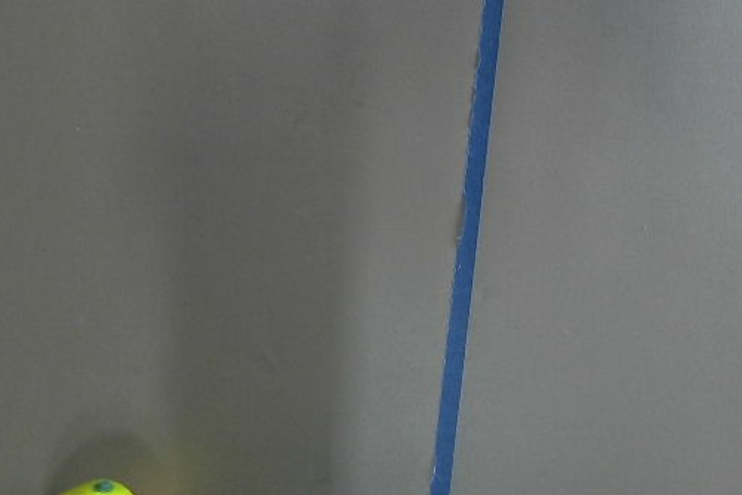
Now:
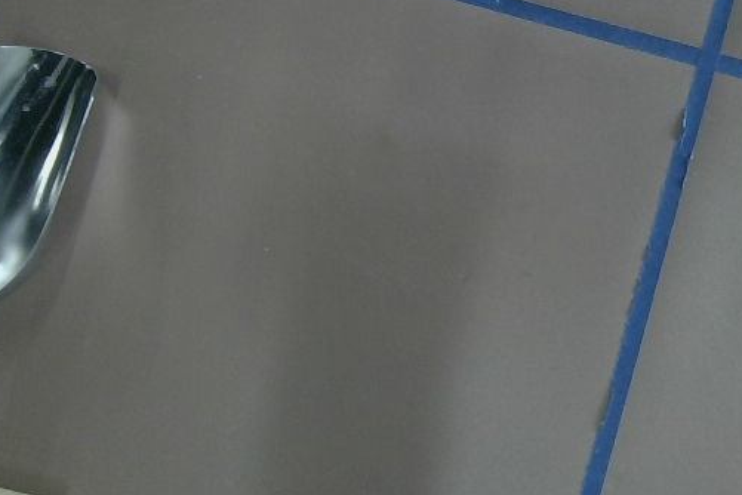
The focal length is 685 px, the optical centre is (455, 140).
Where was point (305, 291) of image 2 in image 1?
[131, 162]
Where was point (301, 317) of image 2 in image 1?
[132, 190]
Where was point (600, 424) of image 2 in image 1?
[459, 238]
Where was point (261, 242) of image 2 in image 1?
[73, 120]
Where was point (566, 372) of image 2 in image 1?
[416, 194]
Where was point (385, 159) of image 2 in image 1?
[188, 8]
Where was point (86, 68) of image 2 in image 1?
out of view
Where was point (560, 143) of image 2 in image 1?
out of view
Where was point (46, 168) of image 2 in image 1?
out of view
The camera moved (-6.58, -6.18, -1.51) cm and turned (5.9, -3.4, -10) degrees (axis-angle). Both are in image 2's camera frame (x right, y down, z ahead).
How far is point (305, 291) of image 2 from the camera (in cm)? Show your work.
Match in image 1: (131, 162)
Lens distortion: small
Without the rotation = (131, 162) rotated by (-5.9, 3.4, 10) degrees = (173, 179)
Parallax in x = 173 - 305 = -132 px
Pixels from centre = 173 - 455 = -282 px
Depth = (focal length · move right - pixels from centre · move ahead) / parallax = (685 · (-6.58) - (-282) · (-1.51)) / (-132) = (-4507.3 - 425.82) / (-132) = -4933.12 / (-132) = 37.4 cm
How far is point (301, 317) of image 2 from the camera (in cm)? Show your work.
Match in image 1: (132, 190)
Lens distortion: small
Without the rotation = (132, 190) rotated by (-5.9, 3.4, 10) degrees = (168, 206)
Parallax in x = 168 - 301 = -133 px
Pixels from centre = 168 - 455 = -287 px
Depth = (focal length · move right - pixels from centre · move ahead) / parallax = (685 · (-6.58) - (-287) · (-1.51)) / (-133) = (-4507.3 - 433.37) / (-133) = -4940.67 / (-133) = 37.1 cm
